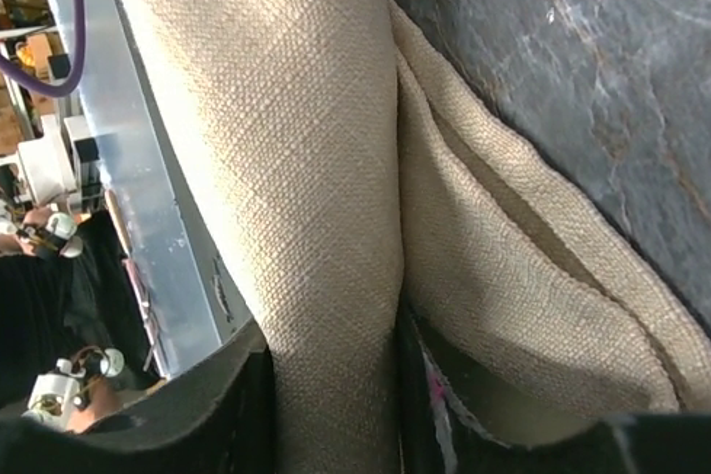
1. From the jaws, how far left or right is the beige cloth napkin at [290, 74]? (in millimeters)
Close to 8mm left.
